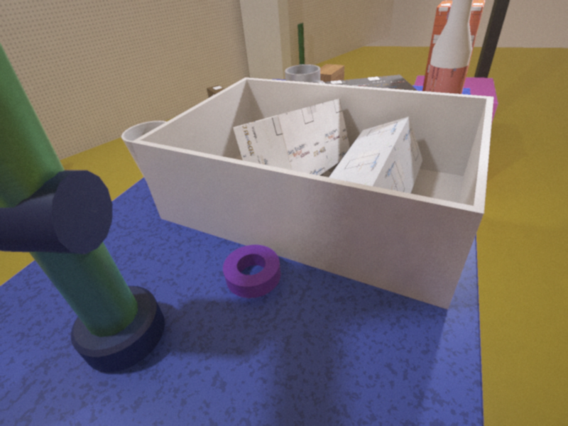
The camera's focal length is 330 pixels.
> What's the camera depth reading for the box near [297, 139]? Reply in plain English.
Roughly 38.9cm from the viewpoint.
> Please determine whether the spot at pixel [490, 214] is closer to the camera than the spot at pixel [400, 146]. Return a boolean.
false
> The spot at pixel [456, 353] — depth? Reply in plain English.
Somewhere near 29.2cm.
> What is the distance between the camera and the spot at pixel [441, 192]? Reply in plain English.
Close to 47.3cm.
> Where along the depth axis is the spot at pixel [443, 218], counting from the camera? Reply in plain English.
The camera is 27.2cm from the spot at pixel [443, 218].
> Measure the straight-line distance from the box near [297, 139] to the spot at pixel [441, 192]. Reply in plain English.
Best guess: 23.2cm.
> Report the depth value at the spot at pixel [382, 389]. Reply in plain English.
It's roughly 27.4cm from the lens.
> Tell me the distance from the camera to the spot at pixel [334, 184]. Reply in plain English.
Close to 30.2cm.
